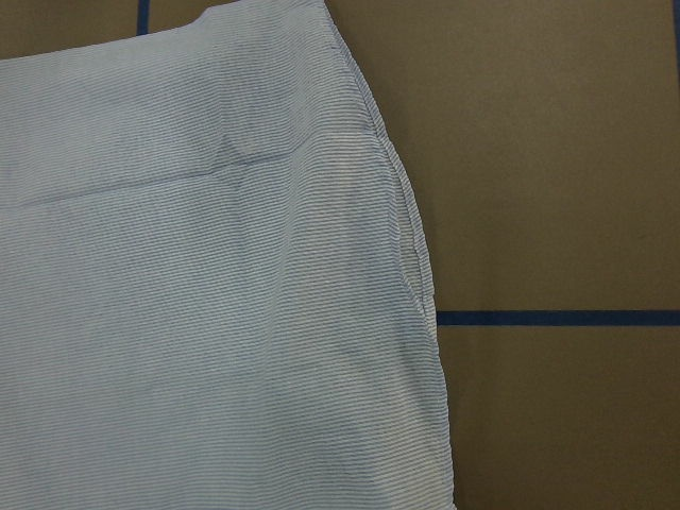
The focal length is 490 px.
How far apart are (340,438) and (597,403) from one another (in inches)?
6.47

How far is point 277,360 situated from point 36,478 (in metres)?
0.20

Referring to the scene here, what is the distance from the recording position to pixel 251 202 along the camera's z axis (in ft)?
1.20

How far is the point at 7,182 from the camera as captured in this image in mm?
404

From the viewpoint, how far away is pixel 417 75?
35.6 cm

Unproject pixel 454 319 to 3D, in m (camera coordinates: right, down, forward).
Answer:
(0.076, 0.044, 0.331)

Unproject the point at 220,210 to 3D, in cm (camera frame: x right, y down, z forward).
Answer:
(-9.0, -3.2, 36.8)

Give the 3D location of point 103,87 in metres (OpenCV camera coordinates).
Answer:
(-0.194, -0.135, 0.400)

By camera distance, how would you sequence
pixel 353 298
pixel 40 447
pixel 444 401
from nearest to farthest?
1. pixel 444 401
2. pixel 353 298
3. pixel 40 447

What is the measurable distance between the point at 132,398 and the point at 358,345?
174 millimetres

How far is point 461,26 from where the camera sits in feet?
1.17

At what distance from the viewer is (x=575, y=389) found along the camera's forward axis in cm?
31.3

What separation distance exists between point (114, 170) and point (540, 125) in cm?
32.0

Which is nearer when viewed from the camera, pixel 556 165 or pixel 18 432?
pixel 556 165

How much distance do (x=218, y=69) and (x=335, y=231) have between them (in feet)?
0.53

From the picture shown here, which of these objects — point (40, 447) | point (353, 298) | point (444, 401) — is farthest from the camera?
point (40, 447)

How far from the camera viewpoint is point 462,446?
0.32 metres

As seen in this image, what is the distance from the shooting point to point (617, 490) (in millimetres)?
302

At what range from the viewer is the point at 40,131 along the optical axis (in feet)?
1.33

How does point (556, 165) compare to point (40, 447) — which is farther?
point (40, 447)

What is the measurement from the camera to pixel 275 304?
0.35 metres

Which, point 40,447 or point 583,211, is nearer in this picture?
point 583,211

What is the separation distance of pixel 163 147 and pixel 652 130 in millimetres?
351
